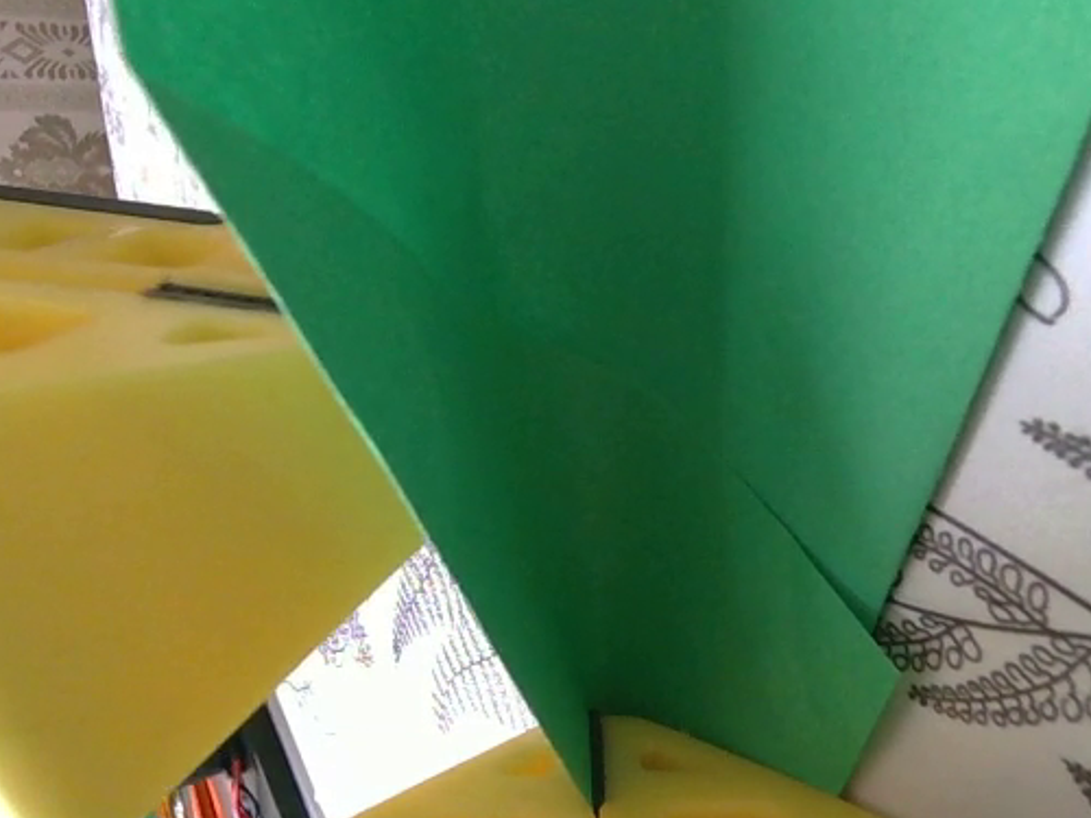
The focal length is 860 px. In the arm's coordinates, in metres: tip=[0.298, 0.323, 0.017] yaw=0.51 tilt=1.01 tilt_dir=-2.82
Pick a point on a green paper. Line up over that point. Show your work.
Green paper: pixel (646, 217)
Spot straight below the gripper: (653, 736)
Offset right in the picture ≈ 0.014 m
Offset up in the picture ≈ 0.058 m
Picture right, in the arm's axes = (cos(yaw), sin(yaw)) = (cos(0.51), sin(0.51)) = (0.873, 0.488)
Picture up, in the arm's axes = (-sin(yaw), cos(yaw)) = (-0.488, 0.873)
Move = offset right · picture right + offset up · picture up = 0.014 · (0.873, 0.488) + 0.058 · (-0.488, 0.873) = (-0.016, 0.057) m
Target = tip + move = (0.298, 0.323) + (-0.016, 0.057) = (0.282, 0.380) m
Length of the move = √((-0.016)² + 0.057²) = 0.059 m
Lined up before the move (within 0.02 m)? 0.059 ≥ 0.02, so no
